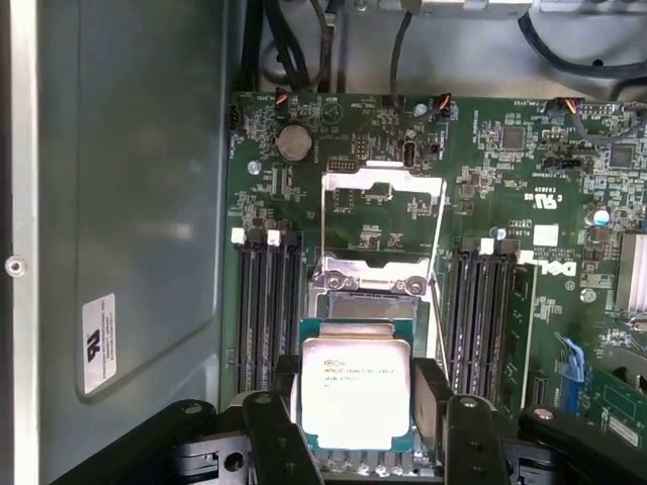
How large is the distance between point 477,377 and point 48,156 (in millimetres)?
226

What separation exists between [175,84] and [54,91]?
0.078 metres

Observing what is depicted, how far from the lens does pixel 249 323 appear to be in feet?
0.785

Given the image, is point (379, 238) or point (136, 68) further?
point (379, 238)

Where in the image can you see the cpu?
(356, 392)

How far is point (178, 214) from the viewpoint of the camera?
18.3cm

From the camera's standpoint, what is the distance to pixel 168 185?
0.171m

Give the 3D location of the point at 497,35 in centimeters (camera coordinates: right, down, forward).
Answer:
(10.2, -12.4, 23.2)

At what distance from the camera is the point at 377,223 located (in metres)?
0.231

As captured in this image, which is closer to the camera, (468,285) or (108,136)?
(108,136)

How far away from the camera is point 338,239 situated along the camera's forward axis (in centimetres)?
23.4

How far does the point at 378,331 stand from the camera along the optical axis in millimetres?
162

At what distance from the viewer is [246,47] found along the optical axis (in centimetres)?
24.5

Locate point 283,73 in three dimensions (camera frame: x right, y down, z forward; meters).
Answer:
(-0.025, -0.107, 0.244)

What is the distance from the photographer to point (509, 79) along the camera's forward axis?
9.15 inches

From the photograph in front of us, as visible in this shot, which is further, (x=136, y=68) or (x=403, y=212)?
(x=403, y=212)

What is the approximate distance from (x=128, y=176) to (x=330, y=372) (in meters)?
0.102

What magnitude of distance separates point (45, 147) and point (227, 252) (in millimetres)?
145
